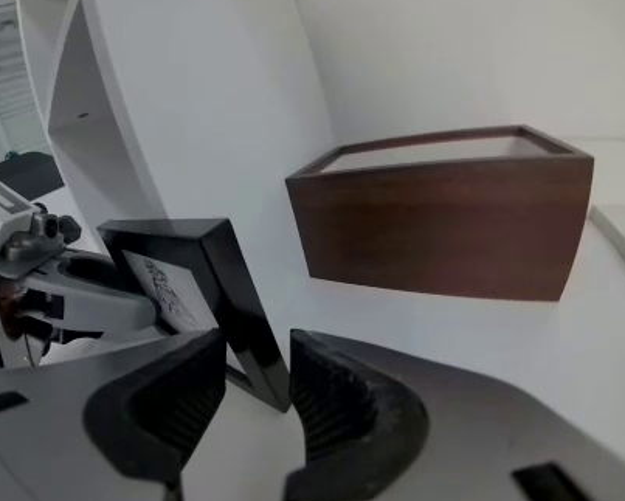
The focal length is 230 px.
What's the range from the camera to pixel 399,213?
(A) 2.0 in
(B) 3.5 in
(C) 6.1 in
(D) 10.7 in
(C) 6.1 in
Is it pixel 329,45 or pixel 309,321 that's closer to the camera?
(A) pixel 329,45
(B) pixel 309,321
(B) pixel 309,321
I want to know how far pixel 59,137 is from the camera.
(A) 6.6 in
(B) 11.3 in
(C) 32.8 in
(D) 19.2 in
(A) 6.6 in
